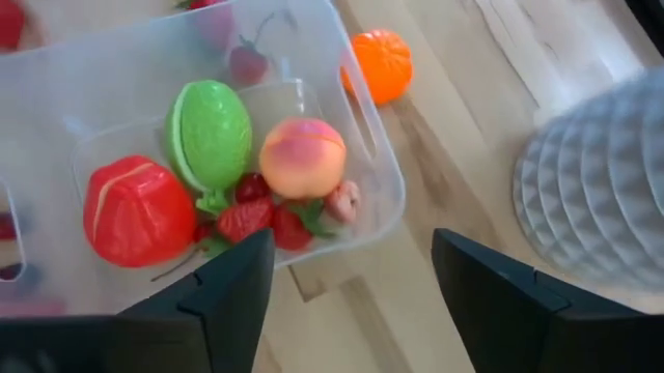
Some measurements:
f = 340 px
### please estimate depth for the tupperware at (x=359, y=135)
approximately 249 mm

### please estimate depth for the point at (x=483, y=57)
approximately 273 mm

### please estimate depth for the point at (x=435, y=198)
approximately 249 mm

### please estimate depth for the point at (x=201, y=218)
approximately 206 mm

